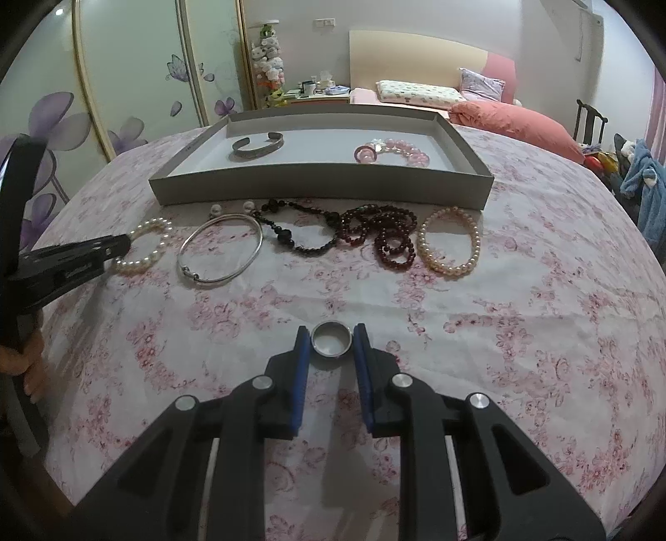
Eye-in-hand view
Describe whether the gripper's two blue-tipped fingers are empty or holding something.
They are holding a small silver ring between their tips.
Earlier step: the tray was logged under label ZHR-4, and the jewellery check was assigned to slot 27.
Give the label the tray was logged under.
ZHR-4
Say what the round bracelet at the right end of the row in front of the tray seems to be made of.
It seems to be made of pearl-like beads.
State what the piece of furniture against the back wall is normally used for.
Sleeping
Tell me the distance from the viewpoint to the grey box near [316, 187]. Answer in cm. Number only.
19.9
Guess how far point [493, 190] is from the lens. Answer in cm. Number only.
21.9
